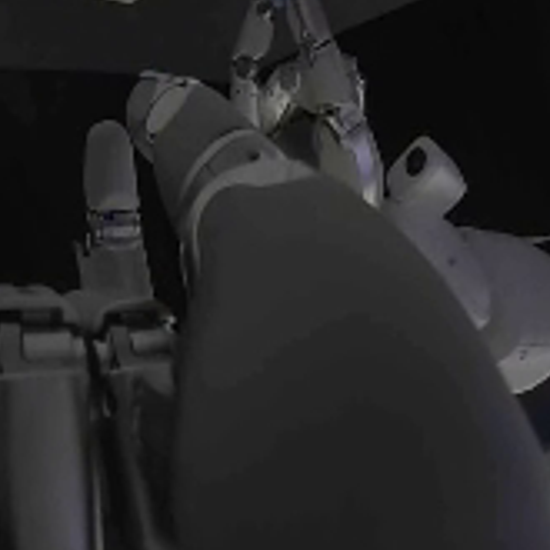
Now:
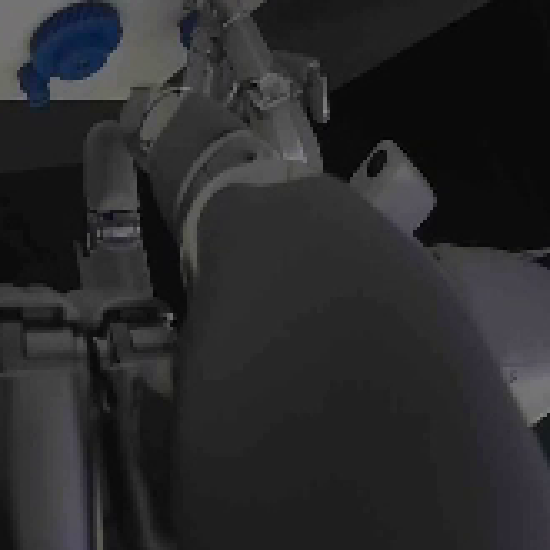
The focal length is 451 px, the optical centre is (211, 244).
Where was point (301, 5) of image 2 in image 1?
out of view
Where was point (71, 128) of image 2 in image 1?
[52, 21]
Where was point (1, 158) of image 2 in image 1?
out of view
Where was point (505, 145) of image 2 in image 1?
[493, 124]
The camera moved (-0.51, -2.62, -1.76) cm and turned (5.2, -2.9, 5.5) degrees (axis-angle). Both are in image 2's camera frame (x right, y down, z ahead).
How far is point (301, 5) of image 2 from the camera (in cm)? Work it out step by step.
Same point in image 1: out of view, so can't triangulate
Estimated depth ≈ 39.1 cm
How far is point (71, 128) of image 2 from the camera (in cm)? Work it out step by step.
Same point in image 1: (52, 21)
Lens distortion: too large to triangulate
Estimated depth ≈ 43.5 cm
